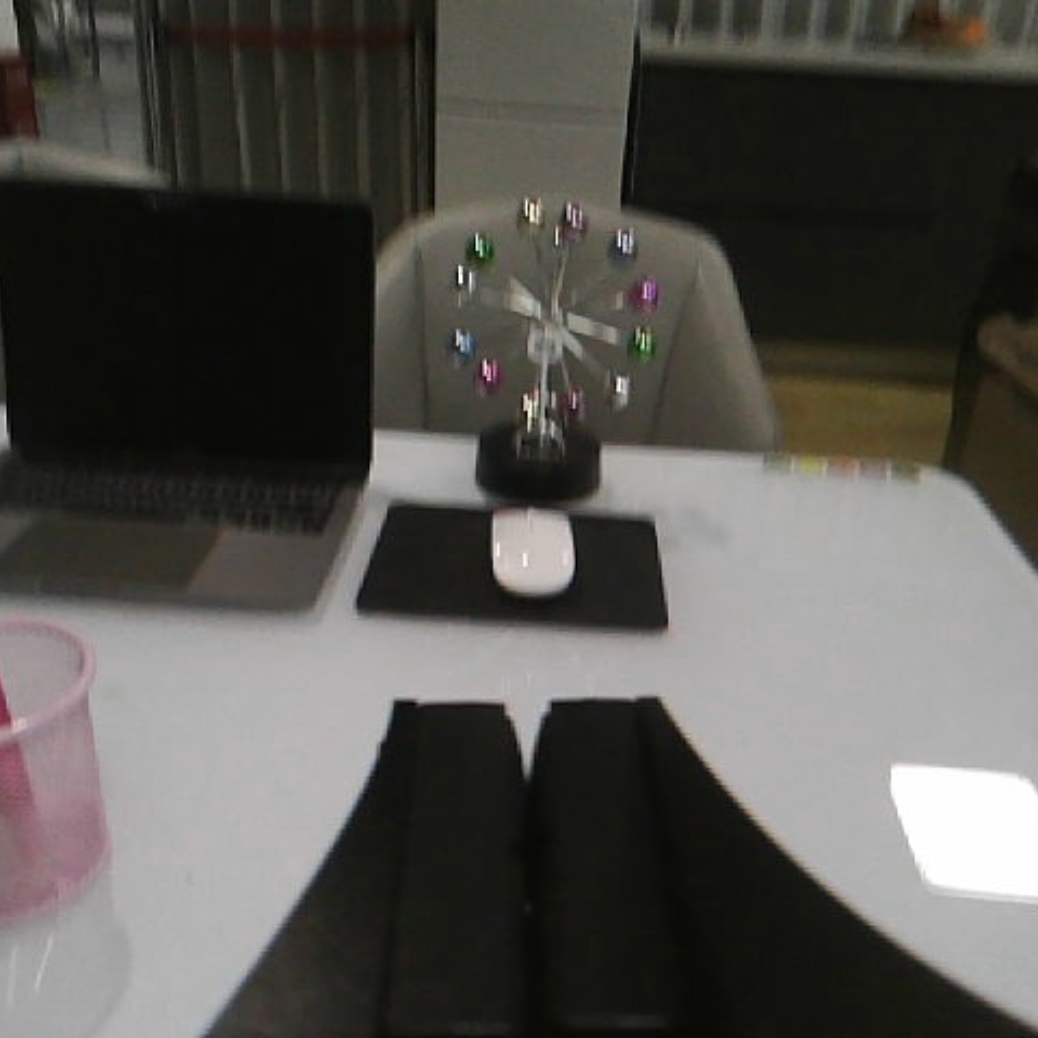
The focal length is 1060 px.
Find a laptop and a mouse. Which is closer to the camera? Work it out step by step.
Laptop: pixel (187, 329), depth: about 85.0 cm
Mouse: pixel (533, 539), depth: about 74.8 cm
Depths: 74.8 < 85.0
Answer: mouse
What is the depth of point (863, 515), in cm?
85.9
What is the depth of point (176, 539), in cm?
75.3
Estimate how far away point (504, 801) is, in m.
0.10
